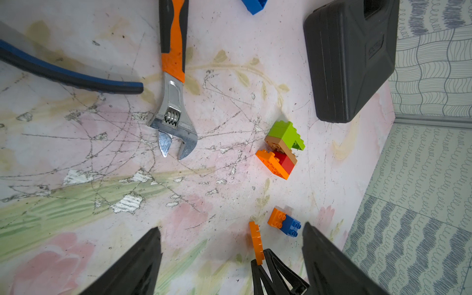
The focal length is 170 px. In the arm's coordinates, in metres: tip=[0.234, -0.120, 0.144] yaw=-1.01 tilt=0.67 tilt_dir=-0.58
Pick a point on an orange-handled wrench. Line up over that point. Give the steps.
Orange-handled wrench: pixel (175, 73)
Where the gripper would land: (169, 169)
Gap right in the picture ≈ 0.010 m
Gap up in the picture ≈ 0.100 m
Picture right, in the arm's axes = (cos(yaw), sin(yaw)) = (cos(-1.01), sin(-1.01)) = (0.532, -0.847)
Picture up, in the arm's axes = (-sin(yaw), cos(yaw)) = (0.847, 0.532)
Move = gap right × picture right + gap up × picture up = 0.010 × (0.532, -0.847) + 0.100 × (0.847, 0.532) = (0.090, 0.045) m
Goal = tip + move = (0.234, -0.120) + (0.090, 0.045) = (0.324, -0.075) m
Length of the move = √(0.090² + 0.045²) = 0.101 m
Lined up already (within 0.02 m)? 0.101 ≥ 0.02, so no
